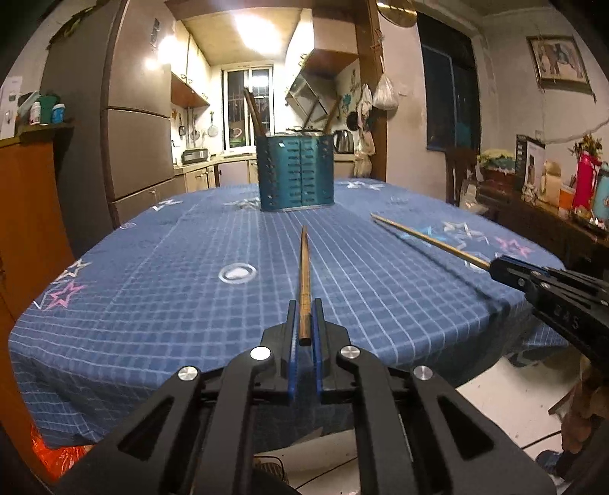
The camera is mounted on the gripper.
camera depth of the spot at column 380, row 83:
1.16 meters
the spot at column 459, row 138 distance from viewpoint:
1.55 meters
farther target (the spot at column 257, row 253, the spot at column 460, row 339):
the spot at column 257, row 253
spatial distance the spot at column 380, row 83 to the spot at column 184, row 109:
2.76 meters
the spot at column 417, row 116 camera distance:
1.31 meters
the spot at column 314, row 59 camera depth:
1.45 meters
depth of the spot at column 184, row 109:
2.54 meters
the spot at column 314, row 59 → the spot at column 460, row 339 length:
2.12 meters
